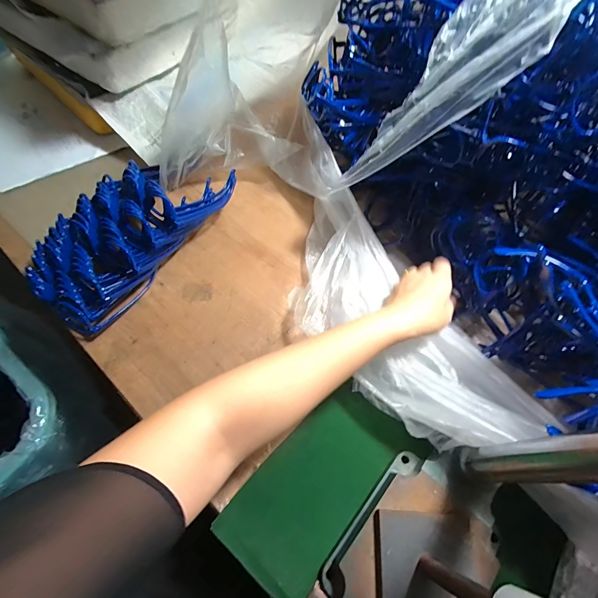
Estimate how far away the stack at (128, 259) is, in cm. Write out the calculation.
Edges: (234, 171), (81, 336)
Actual size ~ 31.7 cm
Size in pixels = sqrt((234 - 81)**2 + (336 - 171)**2) = 225 px
Focal length ~ 330 px
Depth = focal length * actual size / size in pixels = 330 * 31.7 / 225 = 46.5 cm
